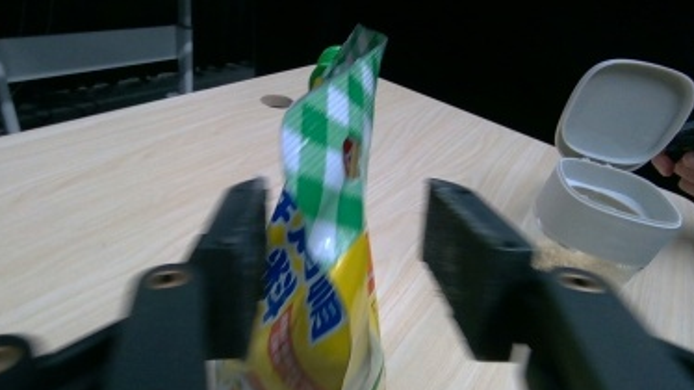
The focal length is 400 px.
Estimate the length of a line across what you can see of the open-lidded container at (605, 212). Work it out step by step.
True size ≈ 14.4 cm
Edge pixels: (595, 255), (652, 63)
Apparent size = √((652 - 595)² + (255 - 63)²) = 200 px
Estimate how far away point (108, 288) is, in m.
0.271
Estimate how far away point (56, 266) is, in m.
0.280
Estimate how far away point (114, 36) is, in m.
1.658
